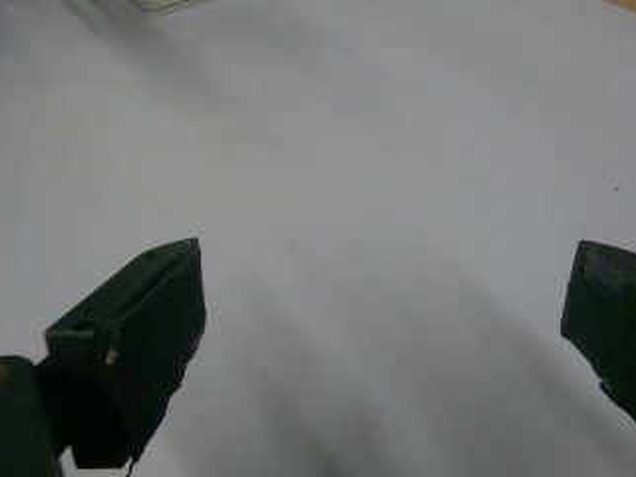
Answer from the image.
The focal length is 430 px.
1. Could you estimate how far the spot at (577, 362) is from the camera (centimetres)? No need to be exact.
16 centimetres.
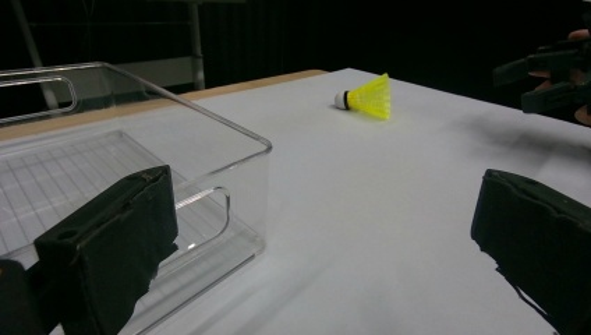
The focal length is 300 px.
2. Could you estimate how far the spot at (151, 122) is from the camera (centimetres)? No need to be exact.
28 centimetres.
